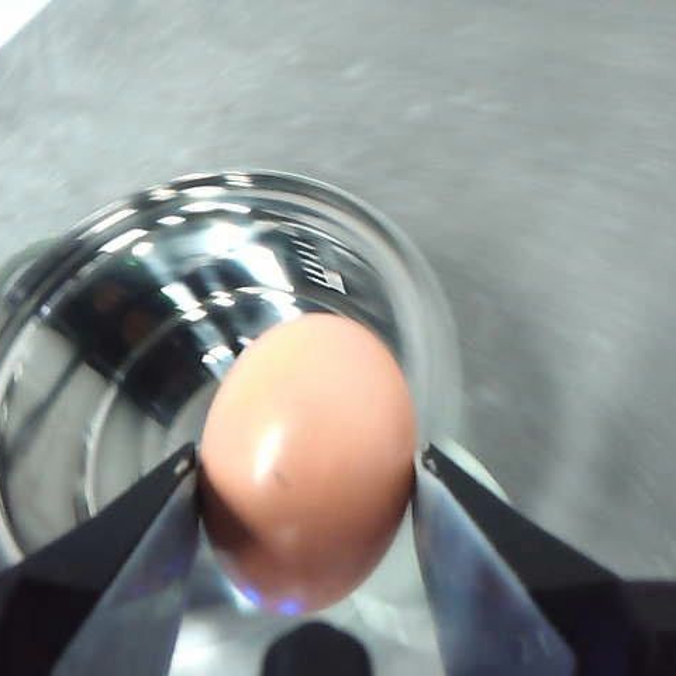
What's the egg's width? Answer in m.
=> 0.04 metres
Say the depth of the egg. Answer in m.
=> 0.11 metres
